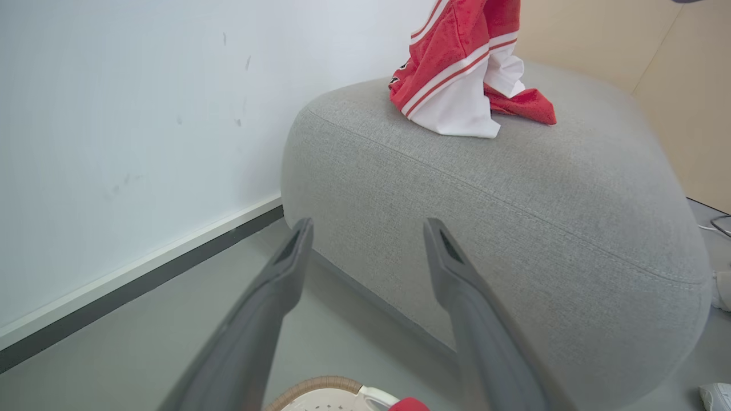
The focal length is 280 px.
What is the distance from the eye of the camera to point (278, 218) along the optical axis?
641mm

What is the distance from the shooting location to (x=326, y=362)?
0.431 m

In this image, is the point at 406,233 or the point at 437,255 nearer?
the point at 437,255

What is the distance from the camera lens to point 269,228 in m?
0.621

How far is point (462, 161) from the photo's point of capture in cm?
30.3

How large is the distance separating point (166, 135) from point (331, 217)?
0.266m

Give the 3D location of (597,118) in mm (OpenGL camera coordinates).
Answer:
(357, 153, -410)

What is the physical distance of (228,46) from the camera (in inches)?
15.68

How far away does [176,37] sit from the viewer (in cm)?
34.2

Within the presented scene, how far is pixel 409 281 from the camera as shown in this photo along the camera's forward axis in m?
0.354

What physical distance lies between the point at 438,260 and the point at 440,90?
0.909ft

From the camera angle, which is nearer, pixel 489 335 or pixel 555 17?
pixel 489 335

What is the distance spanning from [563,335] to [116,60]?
0.575 metres

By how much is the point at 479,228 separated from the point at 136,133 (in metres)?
0.448

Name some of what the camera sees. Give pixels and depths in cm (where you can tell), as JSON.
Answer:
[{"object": "cable", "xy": [722, 230]}, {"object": "beige panel", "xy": [674, 86]}, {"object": "seat", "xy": [486, 188], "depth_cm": 28.6}, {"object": "dark baseboard", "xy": [142, 280], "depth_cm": 44.5}]

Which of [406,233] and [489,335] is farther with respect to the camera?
[406,233]

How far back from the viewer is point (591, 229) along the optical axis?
25.1 centimetres

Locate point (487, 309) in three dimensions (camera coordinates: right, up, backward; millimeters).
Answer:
(32, -25, -73)
